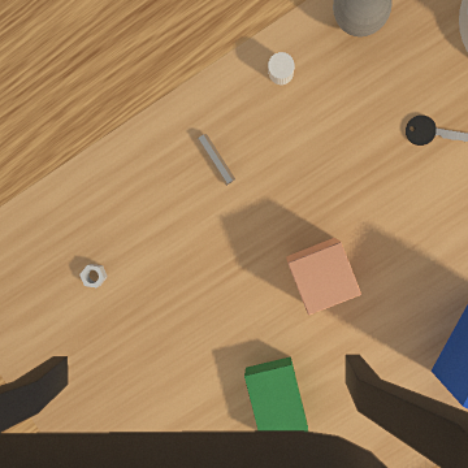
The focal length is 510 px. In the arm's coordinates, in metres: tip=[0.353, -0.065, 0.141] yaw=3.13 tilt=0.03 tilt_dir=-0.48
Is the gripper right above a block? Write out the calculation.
Block: pixel (323, 276)
Spot straight below the gripper: (248, 271)
Gap right in the picture ≈ 0.054 m
Gap up in the picture ≈ 0.003 m
Picture right, in the arm's axes = (cos(yaw), sin(yaw)) = (cos(3.13), sin(3.13)) = (-1.000, 0.012)
Picture up, in the arm's axes = (-sin(yaw), cos(yaw)) = (-0.012, -1.000)
Move = gap right * picture right + gap up * picture up = 0.054 * (-1.000, 0.012) + 0.003 * (-0.012, -1.000) = (-0.054, -0.002) m
Goal = tip + move = (0.353, -0.065) + (-0.054, -0.002) = (0.299, -0.067) m
Length of the move = sqrt((-0.054)^2 + (-0.002)^2) = 0.054 m
Lined up (within 0.02 m)? 0.054 >= 0.02, so no
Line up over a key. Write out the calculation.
Key: pixel (430, 130)
Spot straight below the gripper: (248, 271)
Gap right in the picture ≈ 0.138 m
Gap up in the picture ≈ 0.107 m
Picture right, in the arm's axes = (cos(yaw), sin(yaw)) = (cos(3.13), sin(3.13)) = (-1.000, 0.012)
Picture up, in the arm's axes = (-sin(yaw), cos(yaw)) = (-0.012, -1.000)
Move = gap right * picture right + gap up * picture up = 0.138 * (-1.000, 0.012) + 0.107 * (-0.012, -1.000) = (-0.139, -0.105) m
Goal = tip + move = (0.353, -0.065) + (-0.139, -0.105) = (0.214, -0.170) m
Length of the move = sqrt((-0.139)^2 + (-0.105)^2) = 0.174 m
Lined up to begin with (within 0.02 m)? 0.174 >= 0.02, so no
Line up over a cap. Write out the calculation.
Cap: pixel (281, 68)
Spot straight below the gripper: (248, 271)
Gap right in the picture ≈ 0.026 m
Gap up in the picture ≈ 0.148 m
Picture right, in the arm's axes = (cos(yaw), sin(yaw)) = (cos(3.13), sin(3.13)) = (-1.000, 0.012)
Picture up, in the arm's axes = (-sin(yaw), cos(yaw)) = (-0.012, -1.000)
Move = gap right * picture right + gap up * picture up = 0.026 * (-1.000, 0.012) + 0.148 * (-0.012, -1.000) = (-0.028, -0.148) m
Goal = tip + move = (0.353, -0.065) + (-0.028, -0.148) = (0.325, -0.213) m
Length of the move = sqrt((-0.028)^2 + (-0.148)^2) = 0.151 m
Lined up to begin with (within 0.02 m)? 0.151 >= 0.02, so no
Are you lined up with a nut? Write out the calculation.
Nut: pixel (89, 280)
Spot straight below the gripper: (248, 271)
Gap right in the picture ≈ -0.121 m
Gap up in the picture ≈ -0.005 m
Picture right, in the arm's axes = (cos(yaw), sin(yaw)) = (cos(3.13), sin(3.13)) = (-1.000, 0.012)
Picture up, in the arm's axes = (-sin(yaw), cos(yaw)) = (-0.012, -1.000)
Move = gap right * picture right + gap up * picture up = -0.121 * (-1.000, 0.012) + (-0.005) * (-0.012, -1.000) = (0.121, 0.004) m
Goal = tip + move = (0.353, -0.065) + (0.121, 0.004) = (0.474, -0.061) m
Length of the move = sqrt(0.121^2 + 0.004^2) = 0.121 m
Lined up (within 0.02 m)? 0.121 >= 0.02, so no
